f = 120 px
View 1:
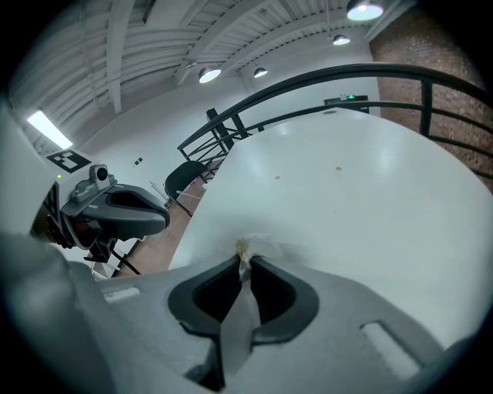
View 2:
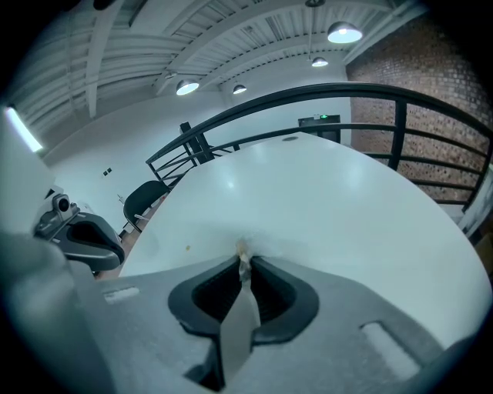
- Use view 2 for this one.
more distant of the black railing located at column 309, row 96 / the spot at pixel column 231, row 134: the spot at pixel column 231, row 134
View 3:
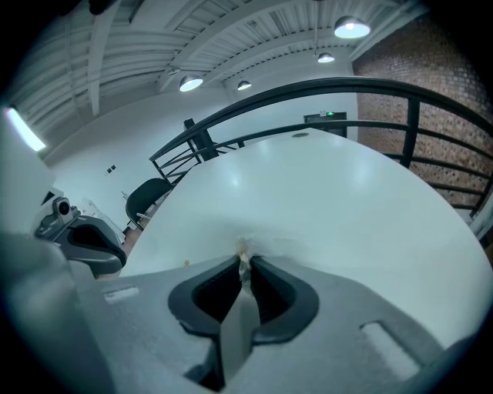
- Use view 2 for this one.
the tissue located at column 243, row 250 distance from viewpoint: 0.10 m
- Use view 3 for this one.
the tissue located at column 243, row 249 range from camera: 0.10 m
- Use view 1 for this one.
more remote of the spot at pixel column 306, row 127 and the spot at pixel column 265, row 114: the spot at pixel column 265, row 114
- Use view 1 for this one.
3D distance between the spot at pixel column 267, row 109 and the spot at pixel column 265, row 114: 0.24 m
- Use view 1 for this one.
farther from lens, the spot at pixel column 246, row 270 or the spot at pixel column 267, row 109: the spot at pixel column 267, row 109
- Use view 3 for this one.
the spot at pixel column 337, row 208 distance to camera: 0.12 m
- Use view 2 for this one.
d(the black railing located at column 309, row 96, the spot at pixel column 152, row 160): 2.05 m
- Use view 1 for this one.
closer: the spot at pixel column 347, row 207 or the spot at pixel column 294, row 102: the spot at pixel column 347, row 207
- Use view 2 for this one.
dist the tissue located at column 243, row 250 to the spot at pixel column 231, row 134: 5.51 m
